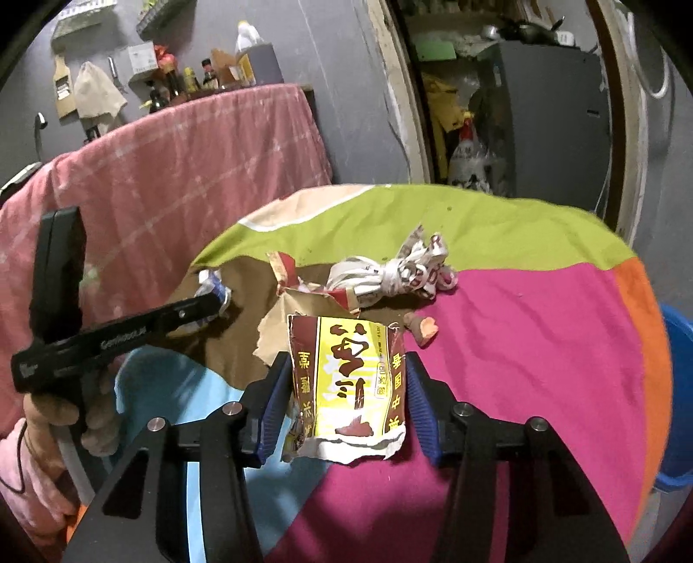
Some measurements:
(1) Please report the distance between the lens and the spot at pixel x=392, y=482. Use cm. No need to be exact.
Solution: The camera is 9 cm from the spot at pixel x=392, y=482.
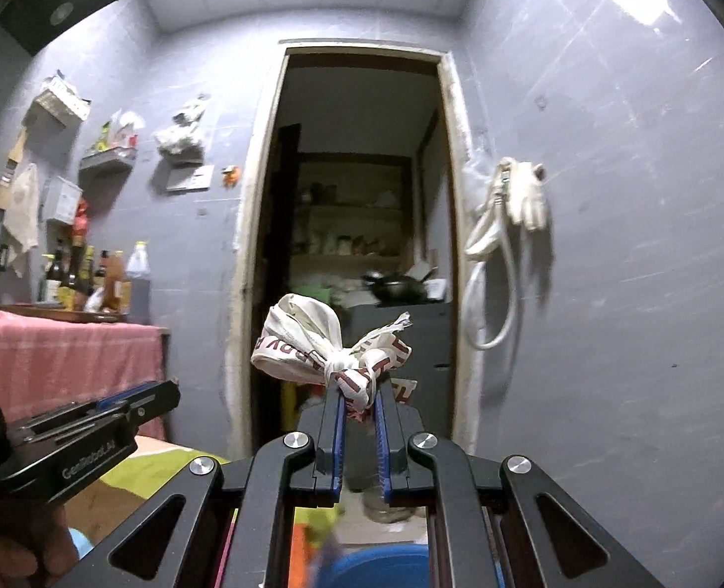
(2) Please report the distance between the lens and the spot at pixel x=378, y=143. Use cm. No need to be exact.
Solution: The camera is 209 cm from the spot at pixel x=378, y=143.
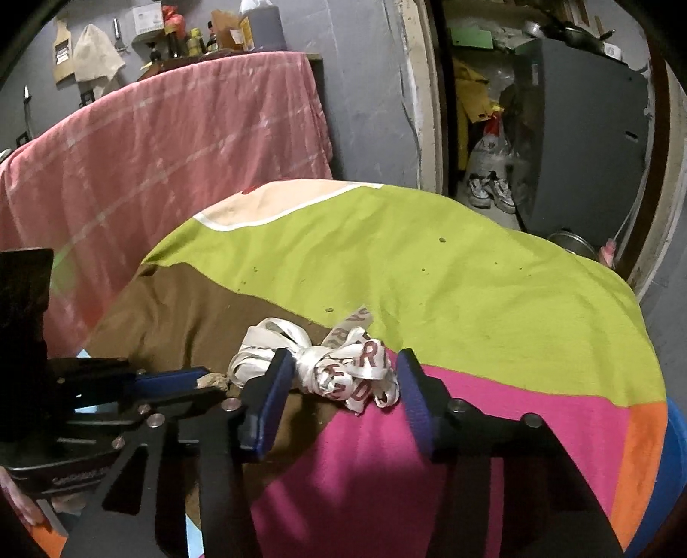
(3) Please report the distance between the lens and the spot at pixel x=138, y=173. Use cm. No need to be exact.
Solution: The camera is 23 cm from the spot at pixel x=138, y=173.
